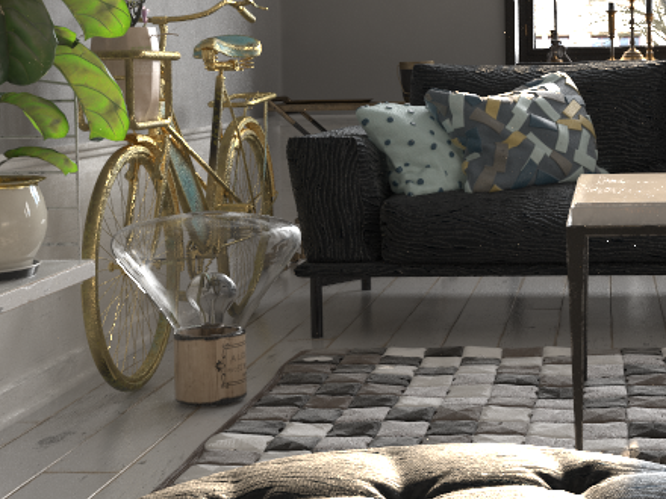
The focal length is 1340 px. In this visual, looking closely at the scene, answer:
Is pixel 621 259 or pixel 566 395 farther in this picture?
pixel 621 259

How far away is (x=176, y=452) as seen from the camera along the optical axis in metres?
2.82

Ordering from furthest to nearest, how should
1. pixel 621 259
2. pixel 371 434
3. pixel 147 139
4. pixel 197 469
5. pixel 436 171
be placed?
pixel 436 171 > pixel 621 259 > pixel 147 139 > pixel 371 434 > pixel 197 469

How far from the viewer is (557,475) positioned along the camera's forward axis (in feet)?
4.63

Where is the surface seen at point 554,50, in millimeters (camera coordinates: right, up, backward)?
(903, 810, -5377)

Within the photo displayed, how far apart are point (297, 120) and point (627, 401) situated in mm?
2828

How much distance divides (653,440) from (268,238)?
0.96 meters

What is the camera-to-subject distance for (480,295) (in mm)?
4548

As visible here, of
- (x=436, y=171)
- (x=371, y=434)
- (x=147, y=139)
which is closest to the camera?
(x=371, y=434)

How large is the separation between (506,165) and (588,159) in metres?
0.28

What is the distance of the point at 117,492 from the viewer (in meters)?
2.57

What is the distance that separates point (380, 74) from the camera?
5.47m

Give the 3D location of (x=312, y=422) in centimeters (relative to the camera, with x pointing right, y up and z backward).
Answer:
(-4, -37, -294)

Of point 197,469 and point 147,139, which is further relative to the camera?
point 147,139

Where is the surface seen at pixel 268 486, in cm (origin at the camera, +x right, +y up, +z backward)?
(-6, -24, -140)

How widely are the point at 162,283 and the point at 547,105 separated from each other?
1.51 meters

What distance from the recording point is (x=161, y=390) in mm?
3365

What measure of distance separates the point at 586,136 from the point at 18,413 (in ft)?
6.14

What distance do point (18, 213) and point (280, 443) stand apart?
2.28 ft

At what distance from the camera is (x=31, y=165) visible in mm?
3201

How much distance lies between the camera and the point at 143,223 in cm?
316

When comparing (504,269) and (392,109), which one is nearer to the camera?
(504,269)

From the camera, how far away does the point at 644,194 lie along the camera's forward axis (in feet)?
8.51
